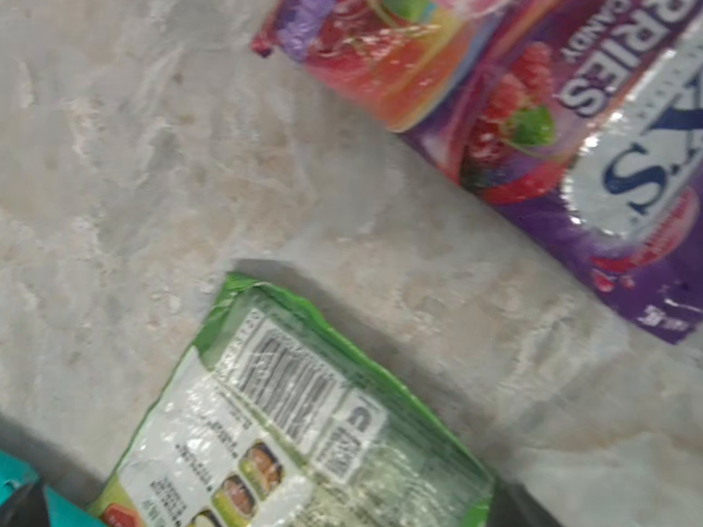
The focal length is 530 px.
1. Check whether the camera can see a green packet. (yes/no)
yes
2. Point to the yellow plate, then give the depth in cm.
There isn't a yellow plate in this view.
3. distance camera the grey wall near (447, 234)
I don't see the grey wall anywhere in the frame.
